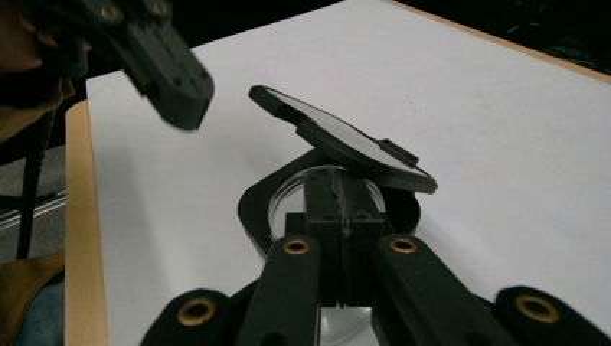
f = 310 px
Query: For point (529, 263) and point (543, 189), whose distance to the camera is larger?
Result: point (543, 189)
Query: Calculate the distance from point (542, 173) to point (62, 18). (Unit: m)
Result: 0.325
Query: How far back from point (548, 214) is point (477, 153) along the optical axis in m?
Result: 0.048
